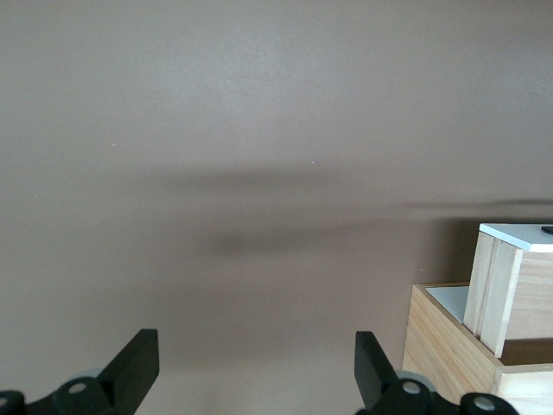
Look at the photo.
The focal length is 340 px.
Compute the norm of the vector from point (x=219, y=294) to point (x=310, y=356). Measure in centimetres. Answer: 19.6 centimetres
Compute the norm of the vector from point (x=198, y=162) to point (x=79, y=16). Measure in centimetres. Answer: 22.3 centimetres
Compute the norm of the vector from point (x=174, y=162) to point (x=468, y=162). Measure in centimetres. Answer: 43.4 centimetres
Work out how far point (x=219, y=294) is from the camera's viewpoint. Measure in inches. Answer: 20.6 inches
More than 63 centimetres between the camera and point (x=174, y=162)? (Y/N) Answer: N
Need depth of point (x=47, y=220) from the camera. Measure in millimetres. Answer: 465 millimetres
